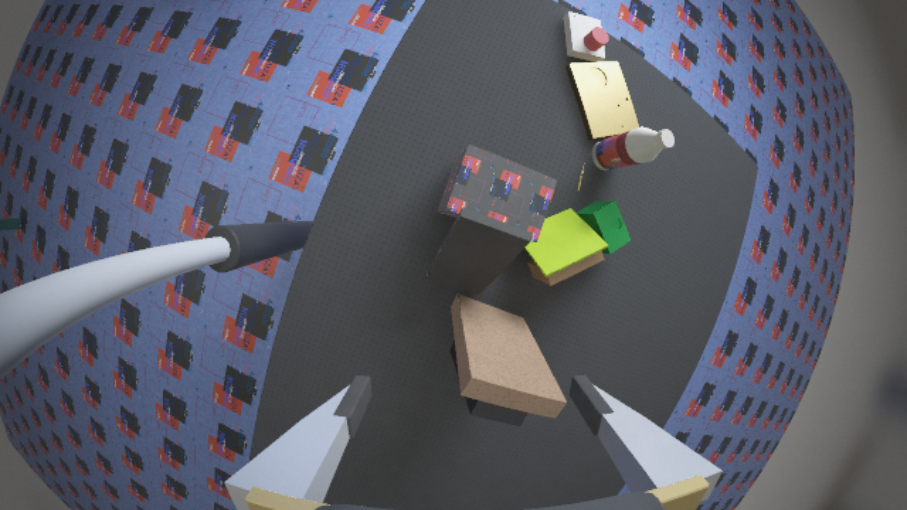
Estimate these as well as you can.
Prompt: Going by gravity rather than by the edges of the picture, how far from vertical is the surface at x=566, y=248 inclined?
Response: Around 35°

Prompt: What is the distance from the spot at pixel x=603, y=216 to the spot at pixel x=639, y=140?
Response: Around 15.0 centimetres

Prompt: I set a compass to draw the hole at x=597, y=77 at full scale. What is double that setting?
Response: Around 4.8 centimetres

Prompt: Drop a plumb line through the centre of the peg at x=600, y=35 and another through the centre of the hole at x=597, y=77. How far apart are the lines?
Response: Around 7.8 centimetres

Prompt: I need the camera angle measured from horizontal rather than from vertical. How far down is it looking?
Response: Around 80°

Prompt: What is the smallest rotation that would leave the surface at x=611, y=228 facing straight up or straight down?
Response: Around 5°

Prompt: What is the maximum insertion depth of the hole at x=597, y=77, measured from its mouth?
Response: Around 0.6 centimetres

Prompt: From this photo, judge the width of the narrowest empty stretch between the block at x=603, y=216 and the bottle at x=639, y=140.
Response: Around 7.0 centimetres

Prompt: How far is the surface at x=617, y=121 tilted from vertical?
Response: Around 90°

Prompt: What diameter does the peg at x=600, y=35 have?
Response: Around 4.0 centimetres

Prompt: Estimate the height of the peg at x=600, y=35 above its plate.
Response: Around 4.1 centimetres

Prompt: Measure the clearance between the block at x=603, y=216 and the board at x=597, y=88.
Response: Around 12.6 centimetres

